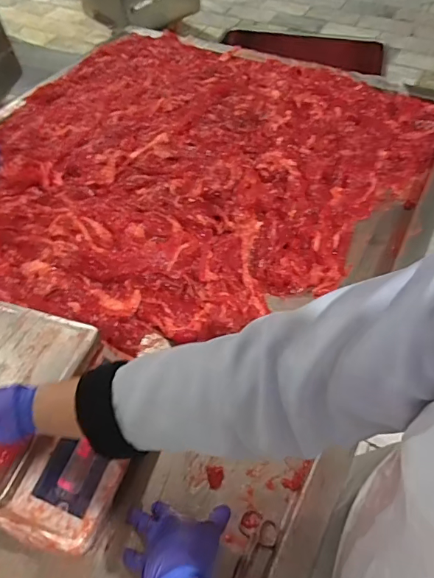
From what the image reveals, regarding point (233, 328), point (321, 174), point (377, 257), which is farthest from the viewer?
point (321, 174)

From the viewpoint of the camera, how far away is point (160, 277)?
28.37 inches

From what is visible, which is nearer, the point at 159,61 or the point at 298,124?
the point at 298,124

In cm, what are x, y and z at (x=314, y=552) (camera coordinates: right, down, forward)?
(10.4, 28.0, 49.0)

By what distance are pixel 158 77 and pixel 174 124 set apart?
0.223 meters

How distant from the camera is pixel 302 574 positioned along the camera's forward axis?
1.591 feet

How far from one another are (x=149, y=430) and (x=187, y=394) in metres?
0.048

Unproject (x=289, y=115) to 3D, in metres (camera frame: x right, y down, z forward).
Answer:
(0.160, -0.387, 0.909)

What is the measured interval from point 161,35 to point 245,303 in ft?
3.078

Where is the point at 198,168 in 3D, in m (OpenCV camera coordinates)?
(-0.036, -0.238, 0.808)

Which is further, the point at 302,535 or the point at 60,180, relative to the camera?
the point at 60,180

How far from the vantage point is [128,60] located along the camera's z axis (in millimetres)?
1103

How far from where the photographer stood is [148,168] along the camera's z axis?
0.838 metres

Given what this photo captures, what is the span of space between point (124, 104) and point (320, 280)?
2.059ft

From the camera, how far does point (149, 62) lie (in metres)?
1.081

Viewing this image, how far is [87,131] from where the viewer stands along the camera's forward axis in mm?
911

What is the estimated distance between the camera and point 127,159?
0.844 meters

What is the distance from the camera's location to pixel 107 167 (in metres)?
0.851

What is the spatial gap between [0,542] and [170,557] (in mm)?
267

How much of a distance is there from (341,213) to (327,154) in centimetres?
14.8

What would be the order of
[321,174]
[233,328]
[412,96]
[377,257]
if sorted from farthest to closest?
[412,96]
[321,174]
[377,257]
[233,328]

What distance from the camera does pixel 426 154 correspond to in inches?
34.52

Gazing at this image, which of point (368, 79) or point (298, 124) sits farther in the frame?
point (368, 79)
